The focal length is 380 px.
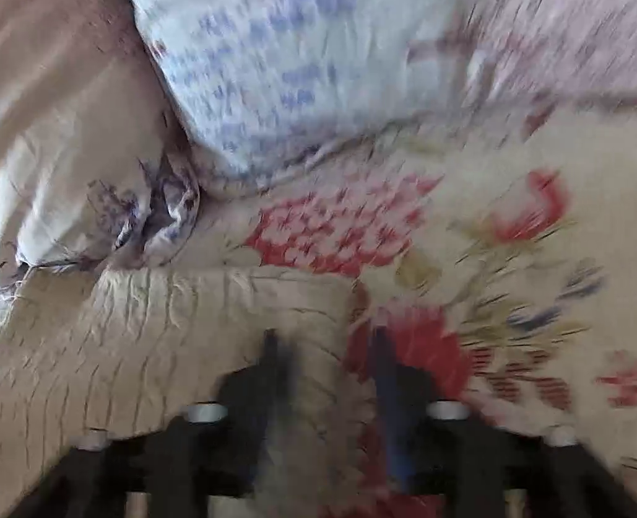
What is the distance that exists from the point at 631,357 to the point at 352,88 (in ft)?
0.62

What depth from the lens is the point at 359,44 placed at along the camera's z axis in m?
0.17

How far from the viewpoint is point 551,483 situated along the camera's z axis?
5.5 centimetres

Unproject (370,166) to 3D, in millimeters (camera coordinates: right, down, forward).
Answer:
(28, -50, 203)

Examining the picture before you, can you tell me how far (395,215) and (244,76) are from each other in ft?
0.37

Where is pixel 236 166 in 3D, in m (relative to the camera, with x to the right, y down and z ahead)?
(-0.052, -0.059, 0.235)

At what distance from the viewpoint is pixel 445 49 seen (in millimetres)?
171

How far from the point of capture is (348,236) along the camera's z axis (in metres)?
0.19

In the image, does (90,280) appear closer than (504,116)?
No

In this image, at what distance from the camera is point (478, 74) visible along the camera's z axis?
0.18 metres

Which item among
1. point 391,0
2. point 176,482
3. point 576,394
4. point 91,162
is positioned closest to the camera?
point 176,482

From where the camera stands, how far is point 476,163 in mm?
179

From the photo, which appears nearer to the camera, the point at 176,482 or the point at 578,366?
the point at 176,482

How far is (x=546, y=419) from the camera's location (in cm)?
11.1

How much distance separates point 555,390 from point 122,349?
178 mm

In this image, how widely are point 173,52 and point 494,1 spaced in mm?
179

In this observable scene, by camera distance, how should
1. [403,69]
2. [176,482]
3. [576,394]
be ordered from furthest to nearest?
[403,69], [576,394], [176,482]

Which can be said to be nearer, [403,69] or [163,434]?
[163,434]

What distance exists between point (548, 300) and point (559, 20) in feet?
0.47

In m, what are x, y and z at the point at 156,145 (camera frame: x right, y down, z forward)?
(-0.112, -0.077, 0.238)

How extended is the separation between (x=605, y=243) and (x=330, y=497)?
0.15 m

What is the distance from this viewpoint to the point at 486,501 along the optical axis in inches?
2.09

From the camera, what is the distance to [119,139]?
0.22 meters
